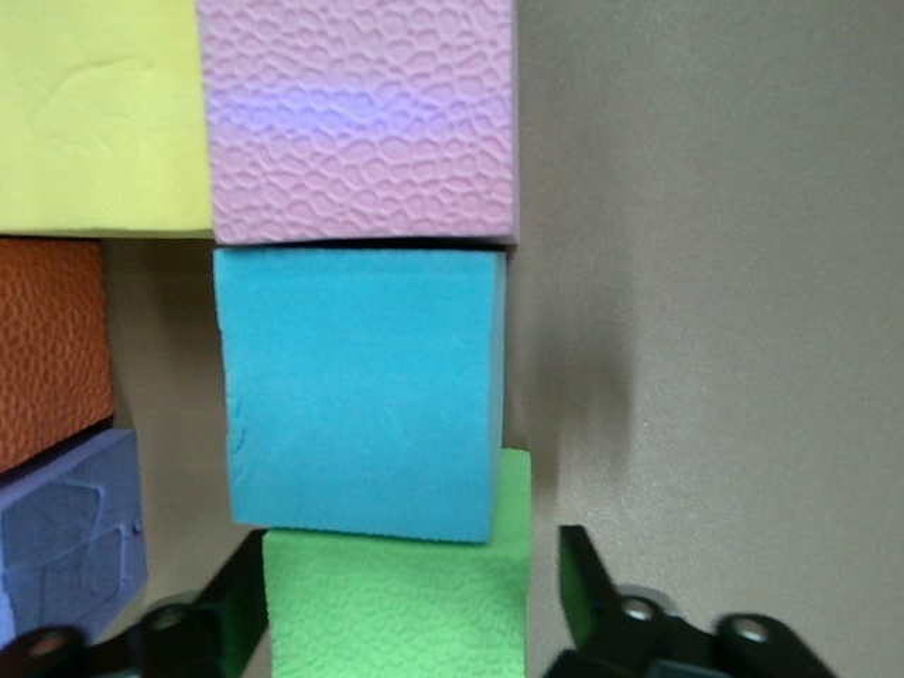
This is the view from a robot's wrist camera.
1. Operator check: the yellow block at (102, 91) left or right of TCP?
Left.
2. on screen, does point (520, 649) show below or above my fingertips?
Below.
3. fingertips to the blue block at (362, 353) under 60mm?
No.
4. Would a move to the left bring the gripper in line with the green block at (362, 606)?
Yes.
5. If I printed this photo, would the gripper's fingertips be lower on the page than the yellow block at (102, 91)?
Yes.
